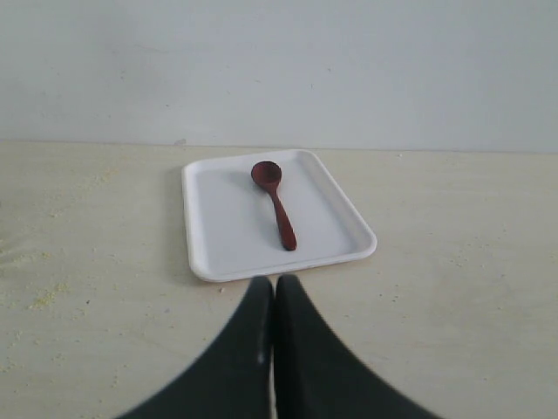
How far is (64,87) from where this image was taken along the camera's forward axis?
0.652m

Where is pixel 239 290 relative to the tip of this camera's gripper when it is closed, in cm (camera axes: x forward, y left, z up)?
(28.8, 3.6, -6.3)

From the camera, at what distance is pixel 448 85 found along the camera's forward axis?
608mm

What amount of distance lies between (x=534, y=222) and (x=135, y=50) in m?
0.561

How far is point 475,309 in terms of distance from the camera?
0.383 metres

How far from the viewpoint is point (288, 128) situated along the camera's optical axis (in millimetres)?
664

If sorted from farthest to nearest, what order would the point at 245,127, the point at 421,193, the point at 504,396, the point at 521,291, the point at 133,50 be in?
the point at 245,127 → the point at 133,50 → the point at 421,193 → the point at 521,291 → the point at 504,396

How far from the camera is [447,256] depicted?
0.446 meters

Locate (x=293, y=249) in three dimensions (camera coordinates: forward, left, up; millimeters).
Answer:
(453, -16, -62)

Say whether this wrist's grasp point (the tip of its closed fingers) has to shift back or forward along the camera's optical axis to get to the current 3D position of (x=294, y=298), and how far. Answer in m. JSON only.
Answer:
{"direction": "back", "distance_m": 0.019}

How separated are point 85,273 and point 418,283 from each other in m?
0.326

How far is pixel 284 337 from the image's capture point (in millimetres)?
90

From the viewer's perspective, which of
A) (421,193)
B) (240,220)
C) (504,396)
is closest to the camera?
(504,396)

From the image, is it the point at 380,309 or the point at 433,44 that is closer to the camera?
the point at 380,309

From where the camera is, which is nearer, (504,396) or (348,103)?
(504,396)

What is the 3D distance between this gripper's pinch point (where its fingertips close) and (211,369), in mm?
49

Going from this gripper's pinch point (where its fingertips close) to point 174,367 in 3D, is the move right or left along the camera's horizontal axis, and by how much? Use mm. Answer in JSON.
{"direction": "left", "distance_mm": 79}

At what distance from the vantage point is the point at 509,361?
33.5 centimetres

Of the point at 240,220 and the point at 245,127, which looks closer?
the point at 240,220

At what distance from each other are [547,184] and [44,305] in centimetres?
60.5

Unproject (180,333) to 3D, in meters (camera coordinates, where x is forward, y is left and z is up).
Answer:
(0.364, 0.082, -0.120)

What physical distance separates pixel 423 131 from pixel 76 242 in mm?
496

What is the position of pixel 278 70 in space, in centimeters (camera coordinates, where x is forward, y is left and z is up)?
(61.4, -0.1, 17.1)

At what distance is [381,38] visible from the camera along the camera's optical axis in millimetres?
579

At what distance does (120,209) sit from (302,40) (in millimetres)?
327

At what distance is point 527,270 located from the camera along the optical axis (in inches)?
16.83

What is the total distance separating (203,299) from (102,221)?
0.189 metres
